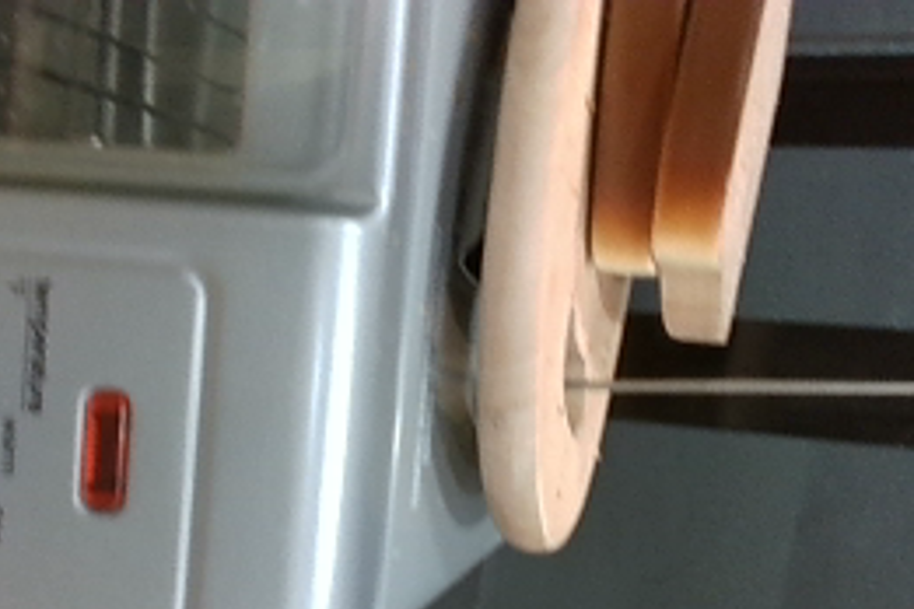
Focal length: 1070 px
Considering only the image's vertical axis, the way the round wooden plate @ (x=537, y=351) lies from the red lamp is up.
To place the red lamp at the round wooden plate @ (x=537, y=351), the robot would have to move it horizontally to the right in the image.
